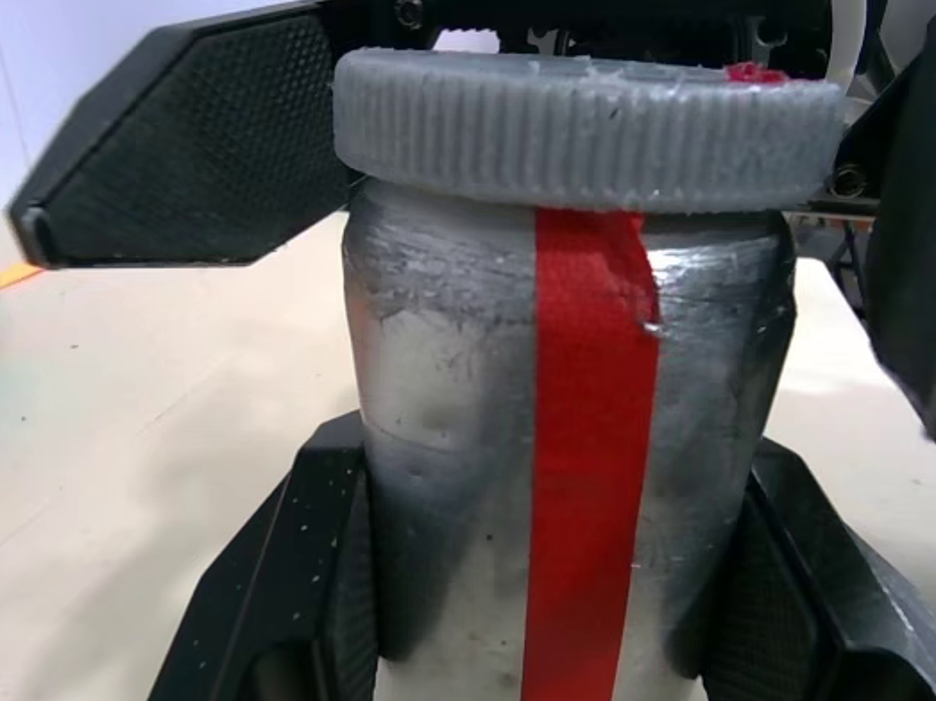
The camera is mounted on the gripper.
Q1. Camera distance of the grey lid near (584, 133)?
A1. 0.05 meters

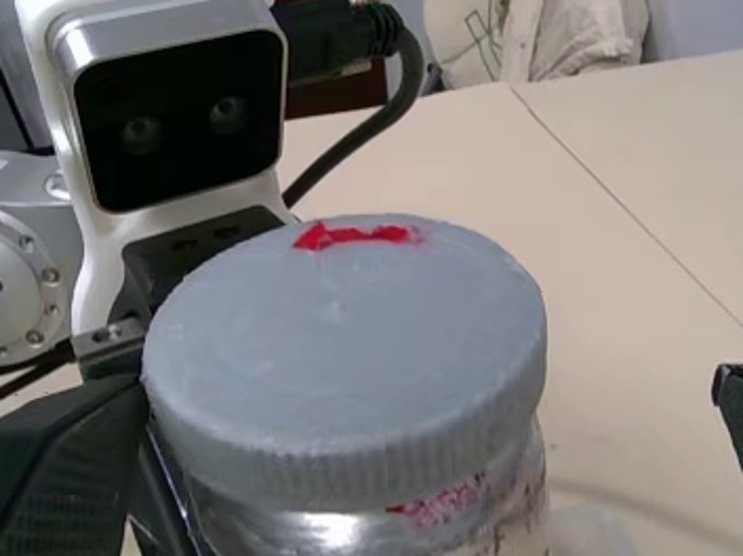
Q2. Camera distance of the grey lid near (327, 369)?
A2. 0.09 meters

